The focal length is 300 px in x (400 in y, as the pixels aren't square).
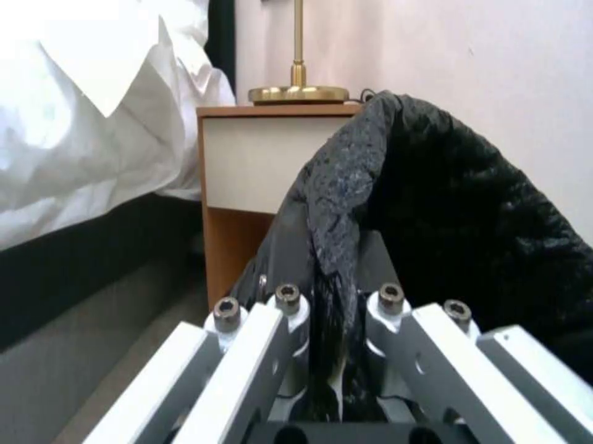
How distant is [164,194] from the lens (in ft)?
2.09

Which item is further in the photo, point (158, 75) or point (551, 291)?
point (158, 75)

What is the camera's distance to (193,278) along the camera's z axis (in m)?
0.98

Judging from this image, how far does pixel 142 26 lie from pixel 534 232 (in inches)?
17.97

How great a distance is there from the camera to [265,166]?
0.60 metres

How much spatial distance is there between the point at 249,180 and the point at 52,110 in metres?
0.32

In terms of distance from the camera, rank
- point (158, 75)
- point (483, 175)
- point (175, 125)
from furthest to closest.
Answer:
point (175, 125) → point (158, 75) → point (483, 175)

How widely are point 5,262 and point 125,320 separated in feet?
1.00

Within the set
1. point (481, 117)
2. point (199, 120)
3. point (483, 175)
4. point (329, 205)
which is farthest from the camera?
point (481, 117)

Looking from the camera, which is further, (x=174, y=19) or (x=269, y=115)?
(x=174, y=19)

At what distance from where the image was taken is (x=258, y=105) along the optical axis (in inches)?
25.00

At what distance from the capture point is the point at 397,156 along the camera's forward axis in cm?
16.6

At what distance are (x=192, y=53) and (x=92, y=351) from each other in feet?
1.81

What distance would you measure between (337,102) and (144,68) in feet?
1.19

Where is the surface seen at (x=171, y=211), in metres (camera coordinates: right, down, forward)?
(-0.292, -0.025, 0.691)

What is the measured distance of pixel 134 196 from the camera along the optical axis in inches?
20.66

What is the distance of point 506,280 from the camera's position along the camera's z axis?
0.20m

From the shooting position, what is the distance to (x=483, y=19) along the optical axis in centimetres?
69.7

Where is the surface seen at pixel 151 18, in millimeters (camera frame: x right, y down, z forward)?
(-195, -206, 397)

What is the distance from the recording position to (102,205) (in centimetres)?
46.9

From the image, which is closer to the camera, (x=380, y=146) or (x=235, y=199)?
(x=380, y=146)

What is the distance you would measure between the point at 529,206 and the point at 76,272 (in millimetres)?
606

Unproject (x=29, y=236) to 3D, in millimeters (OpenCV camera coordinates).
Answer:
(-346, 11, 384)
